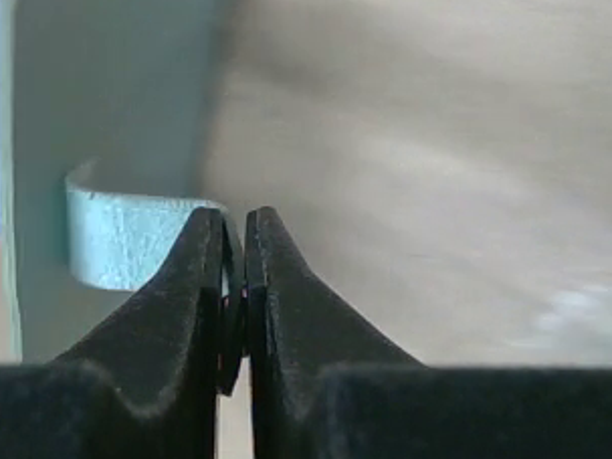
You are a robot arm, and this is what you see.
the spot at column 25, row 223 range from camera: 15.5 centimetres.
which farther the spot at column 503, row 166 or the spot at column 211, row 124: The spot at column 211, row 124.
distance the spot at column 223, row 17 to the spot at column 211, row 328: 13.4 centimetres.
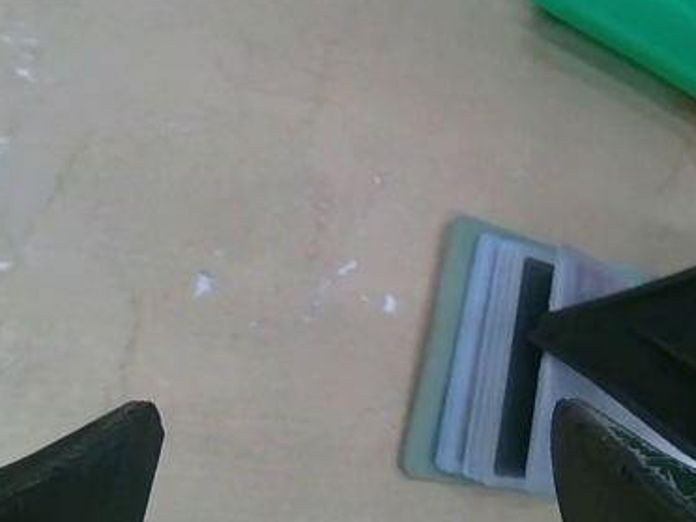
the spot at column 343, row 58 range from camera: 28.7 centimetres.
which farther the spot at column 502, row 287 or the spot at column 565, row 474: The spot at column 502, row 287.
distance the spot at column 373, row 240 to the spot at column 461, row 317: 4.7 centimetres.
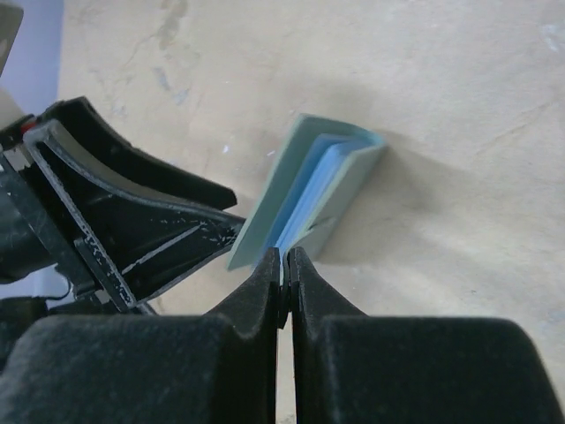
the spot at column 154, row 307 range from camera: 42.1 centimetres.
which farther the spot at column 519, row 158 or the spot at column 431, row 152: The spot at column 431, row 152.
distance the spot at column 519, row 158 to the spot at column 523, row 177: 1.0 centimetres.
